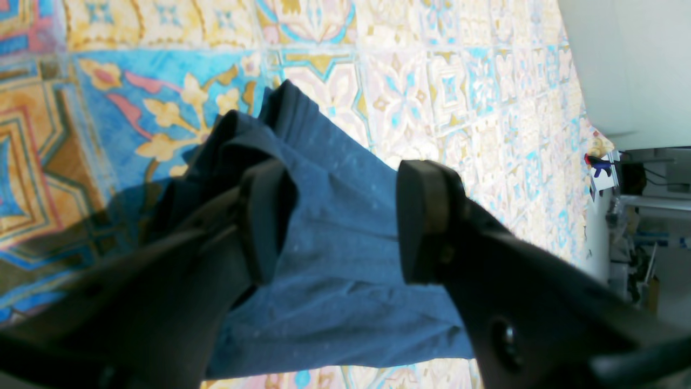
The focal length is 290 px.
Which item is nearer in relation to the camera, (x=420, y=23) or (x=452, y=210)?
(x=452, y=210)

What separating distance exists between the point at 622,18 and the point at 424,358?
0.763 meters

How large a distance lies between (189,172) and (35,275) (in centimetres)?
6.9

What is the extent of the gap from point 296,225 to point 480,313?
0.122 m

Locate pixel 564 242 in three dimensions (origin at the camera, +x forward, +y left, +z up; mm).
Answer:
(670, -493, -103)

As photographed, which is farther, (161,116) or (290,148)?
(290,148)

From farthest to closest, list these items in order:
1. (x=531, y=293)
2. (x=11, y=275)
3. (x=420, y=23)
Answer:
1. (x=420, y=23)
2. (x=11, y=275)
3. (x=531, y=293)

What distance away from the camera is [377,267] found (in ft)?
0.679

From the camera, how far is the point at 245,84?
168 mm

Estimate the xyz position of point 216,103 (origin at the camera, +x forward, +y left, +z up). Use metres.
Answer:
(0.156, 0.071, 0.050)

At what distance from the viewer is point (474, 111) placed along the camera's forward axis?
0.362 metres

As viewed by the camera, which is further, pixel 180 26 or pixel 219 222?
pixel 180 26

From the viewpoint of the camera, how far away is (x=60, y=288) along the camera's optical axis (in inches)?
4.53

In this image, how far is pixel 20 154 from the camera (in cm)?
10.9

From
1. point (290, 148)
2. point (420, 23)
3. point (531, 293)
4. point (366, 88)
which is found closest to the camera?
point (531, 293)

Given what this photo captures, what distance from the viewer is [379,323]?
21.4cm

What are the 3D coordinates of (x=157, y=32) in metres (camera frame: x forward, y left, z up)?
(0.139, 0.092, 0.079)

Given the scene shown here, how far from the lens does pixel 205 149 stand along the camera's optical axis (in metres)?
0.148

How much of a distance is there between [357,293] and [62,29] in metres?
0.199

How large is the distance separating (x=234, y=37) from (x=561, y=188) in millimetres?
735

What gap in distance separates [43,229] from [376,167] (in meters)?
0.177

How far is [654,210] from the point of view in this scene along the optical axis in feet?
3.985

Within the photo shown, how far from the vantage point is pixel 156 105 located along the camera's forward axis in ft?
0.453
